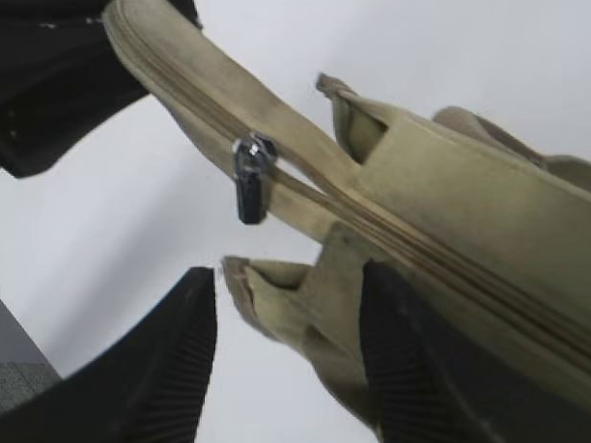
Of the point at [320, 26] and the point at [74, 119], the camera is closer to the point at [74, 119].
The camera sees the point at [62, 151] at a depth of 17.1 cm.
The distance between the lens and the point at [418, 434] is 7.8 cm.
The depth of the point at [392, 328] is 9.4 cm.
From the look of it, the point at [320, 17] is 44.3 cm from the camera.
The photo places the point at [506, 124] at a depth of 35.3 cm.
The 3D distance between the point at [418, 434] and the point at [392, 328] comes to 2.0 cm.
